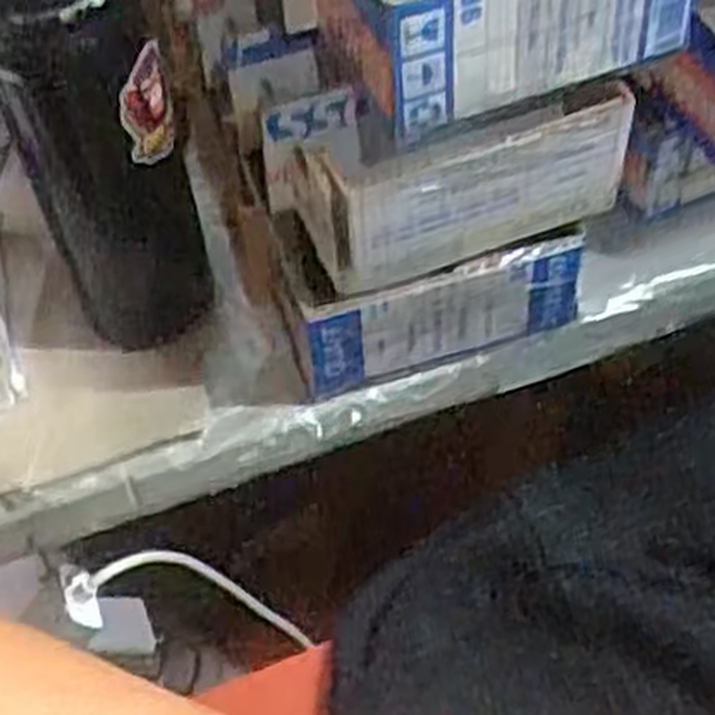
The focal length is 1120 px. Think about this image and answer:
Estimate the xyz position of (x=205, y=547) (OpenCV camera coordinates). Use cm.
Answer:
(-9.6, 12.0, 70.9)

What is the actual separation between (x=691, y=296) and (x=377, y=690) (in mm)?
384

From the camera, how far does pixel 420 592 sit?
0.390 metres

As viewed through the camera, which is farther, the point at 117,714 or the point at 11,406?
the point at 11,406

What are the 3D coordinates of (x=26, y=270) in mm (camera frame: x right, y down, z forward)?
(-214, -56, 727)

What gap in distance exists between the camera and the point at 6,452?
23.88 inches

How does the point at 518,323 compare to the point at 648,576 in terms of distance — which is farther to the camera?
the point at 518,323

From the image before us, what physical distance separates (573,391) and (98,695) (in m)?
0.452

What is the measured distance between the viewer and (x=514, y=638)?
37.2 cm

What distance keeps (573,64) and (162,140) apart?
0.194 meters

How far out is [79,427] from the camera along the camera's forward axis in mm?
615

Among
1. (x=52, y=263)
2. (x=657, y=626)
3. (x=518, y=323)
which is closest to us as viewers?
(x=657, y=626)

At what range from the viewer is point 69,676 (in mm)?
306

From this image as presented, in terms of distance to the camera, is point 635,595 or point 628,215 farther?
point 628,215

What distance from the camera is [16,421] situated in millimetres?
622

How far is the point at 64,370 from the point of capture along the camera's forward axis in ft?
2.132

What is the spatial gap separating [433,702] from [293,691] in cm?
5.0

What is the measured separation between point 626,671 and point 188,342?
0.362 m

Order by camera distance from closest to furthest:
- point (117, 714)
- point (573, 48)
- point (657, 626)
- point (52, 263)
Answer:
point (117, 714)
point (657, 626)
point (573, 48)
point (52, 263)

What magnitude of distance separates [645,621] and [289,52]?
331 millimetres

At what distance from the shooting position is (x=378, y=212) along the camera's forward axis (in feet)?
1.672

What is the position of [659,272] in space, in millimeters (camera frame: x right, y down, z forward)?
(177, -50, 658)

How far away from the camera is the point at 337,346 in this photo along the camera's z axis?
1.897ft
